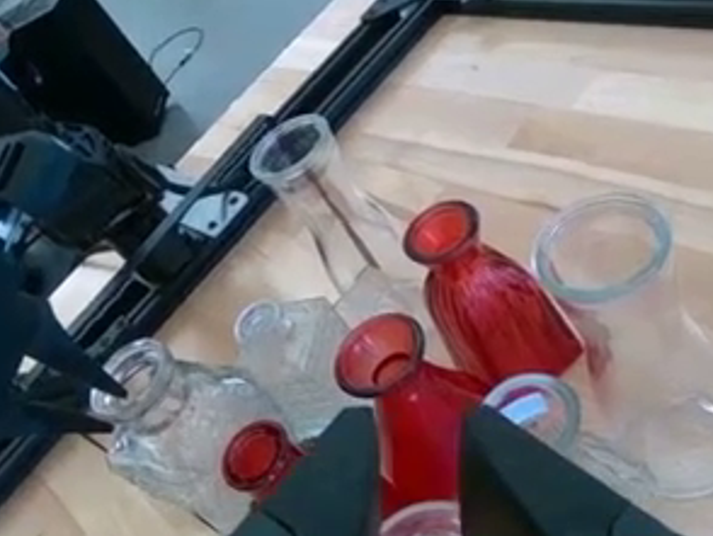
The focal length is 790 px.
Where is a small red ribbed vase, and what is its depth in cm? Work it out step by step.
Position in the image: (260, 459)
Edge pixels: (231, 486), (284, 433)
Size in pixels = sqrt((284 - 231)^2 + (486 - 433)^2) = 75 px
Actual size: about 2.9 cm
Distance = focal length * actual size / size in pixels = 790 * 2.9 / 75 = 30.5 cm
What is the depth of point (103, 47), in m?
2.777
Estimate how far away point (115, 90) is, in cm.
281.6
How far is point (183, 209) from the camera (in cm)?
69.2
